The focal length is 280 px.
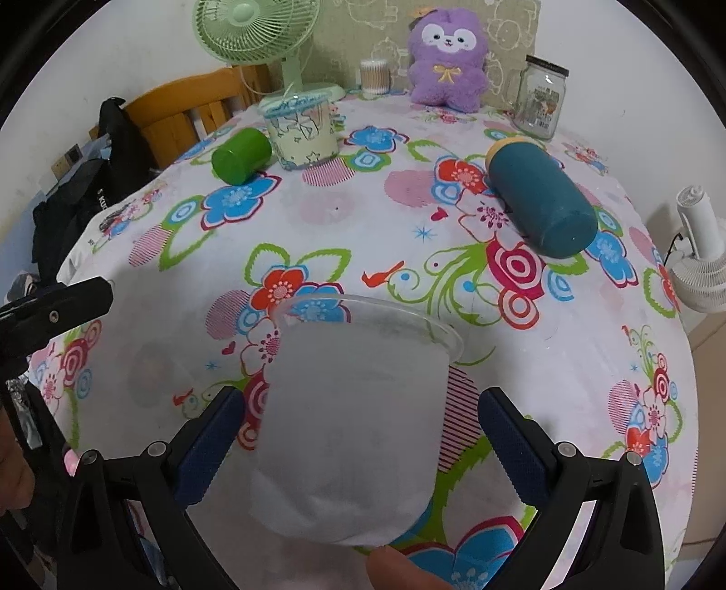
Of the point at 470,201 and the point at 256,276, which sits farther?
the point at 470,201

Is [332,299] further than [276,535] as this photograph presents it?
Yes

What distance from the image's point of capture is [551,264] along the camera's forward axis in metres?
0.179

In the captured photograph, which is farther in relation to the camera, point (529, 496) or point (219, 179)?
point (219, 179)

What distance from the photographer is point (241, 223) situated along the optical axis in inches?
8.68

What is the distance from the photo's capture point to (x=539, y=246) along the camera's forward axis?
0.575 ft

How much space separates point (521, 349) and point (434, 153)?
23.4 cm

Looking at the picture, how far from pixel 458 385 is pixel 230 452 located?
12.7 centimetres

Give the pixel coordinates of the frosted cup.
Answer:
[354,422]

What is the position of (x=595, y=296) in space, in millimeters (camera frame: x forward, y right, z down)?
(162, 183, -10)

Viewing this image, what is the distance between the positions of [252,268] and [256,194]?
101mm

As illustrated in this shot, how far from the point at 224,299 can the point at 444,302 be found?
14.6 cm

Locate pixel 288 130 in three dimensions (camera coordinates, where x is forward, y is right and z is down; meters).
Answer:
(0.218, -0.068, -0.169)

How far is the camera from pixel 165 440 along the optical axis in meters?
0.125

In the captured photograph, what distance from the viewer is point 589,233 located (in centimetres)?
15.4

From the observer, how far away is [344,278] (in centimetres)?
18.0

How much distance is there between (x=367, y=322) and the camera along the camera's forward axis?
0.162m

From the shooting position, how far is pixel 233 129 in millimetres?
371
